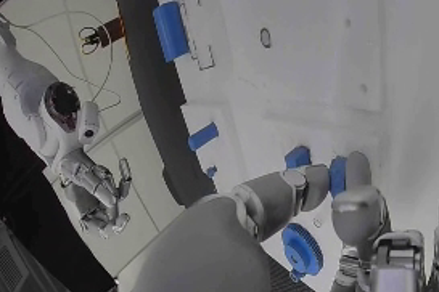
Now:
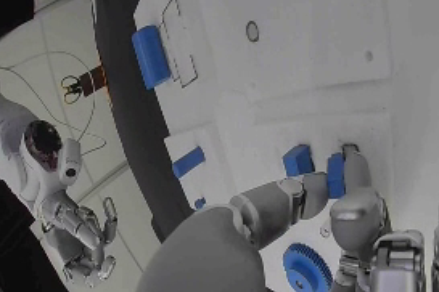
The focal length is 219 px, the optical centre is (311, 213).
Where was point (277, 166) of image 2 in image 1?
[281, 160]
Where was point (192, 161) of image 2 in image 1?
[206, 135]
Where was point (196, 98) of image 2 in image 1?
[213, 80]
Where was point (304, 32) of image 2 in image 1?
[310, 52]
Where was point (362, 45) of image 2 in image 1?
[359, 77]
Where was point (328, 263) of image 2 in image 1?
[320, 244]
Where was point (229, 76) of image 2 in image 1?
[243, 69]
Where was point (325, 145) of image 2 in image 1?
[323, 152]
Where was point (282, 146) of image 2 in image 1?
[286, 143]
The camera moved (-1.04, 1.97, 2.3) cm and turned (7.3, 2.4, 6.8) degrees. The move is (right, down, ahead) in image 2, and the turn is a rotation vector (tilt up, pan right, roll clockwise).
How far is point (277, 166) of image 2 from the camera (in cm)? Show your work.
In image 1: (281, 160)
Lens distortion: too large to triangulate
Depth by eye: about 17.7 cm
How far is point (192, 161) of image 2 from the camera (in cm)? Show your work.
In image 1: (206, 135)
Lens distortion: too large to triangulate
Depth by eye: about 21.5 cm
